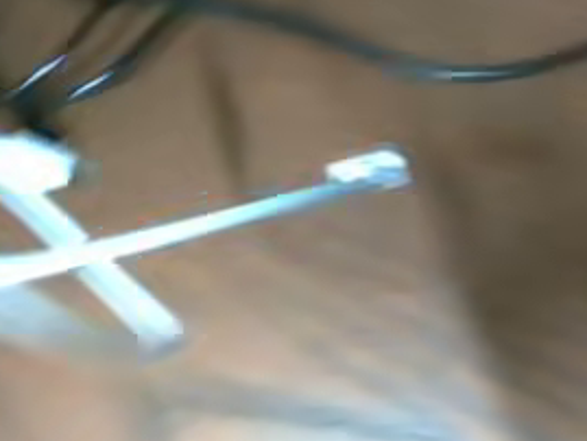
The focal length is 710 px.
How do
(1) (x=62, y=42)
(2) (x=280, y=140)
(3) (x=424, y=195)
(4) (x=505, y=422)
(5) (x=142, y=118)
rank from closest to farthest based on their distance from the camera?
(4) (x=505, y=422)
(3) (x=424, y=195)
(2) (x=280, y=140)
(5) (x=142, y=118)
(1) (x=62, y=42)

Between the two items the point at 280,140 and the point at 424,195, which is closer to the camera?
the point at 424,195

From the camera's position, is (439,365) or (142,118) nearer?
(439,365)

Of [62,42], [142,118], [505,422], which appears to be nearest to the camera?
[505,422]

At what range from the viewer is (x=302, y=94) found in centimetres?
23.6

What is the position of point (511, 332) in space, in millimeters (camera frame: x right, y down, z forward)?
(59, 31, 194)

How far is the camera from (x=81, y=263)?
0.258 meters

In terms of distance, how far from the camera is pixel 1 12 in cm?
30.6

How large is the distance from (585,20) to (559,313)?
83 millimetres

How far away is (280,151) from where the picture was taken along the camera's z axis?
235 mm

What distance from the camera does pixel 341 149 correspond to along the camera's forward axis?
0.741 ft

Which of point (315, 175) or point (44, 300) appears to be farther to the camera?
point (44, 300)

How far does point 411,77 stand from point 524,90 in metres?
0.034

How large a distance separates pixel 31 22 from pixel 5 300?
118mm

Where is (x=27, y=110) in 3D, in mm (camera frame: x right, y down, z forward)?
(-109, -45, 287)

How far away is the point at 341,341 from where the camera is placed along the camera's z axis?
0.696ft

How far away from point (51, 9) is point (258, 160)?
12.6cm

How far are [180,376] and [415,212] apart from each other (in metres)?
0.093

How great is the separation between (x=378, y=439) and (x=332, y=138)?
93 millimetres

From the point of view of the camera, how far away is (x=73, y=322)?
25.4cm

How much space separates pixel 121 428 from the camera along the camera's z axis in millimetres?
236

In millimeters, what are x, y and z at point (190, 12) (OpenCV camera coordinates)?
(-38, -77, 263)

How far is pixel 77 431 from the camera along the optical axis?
243 millimetres
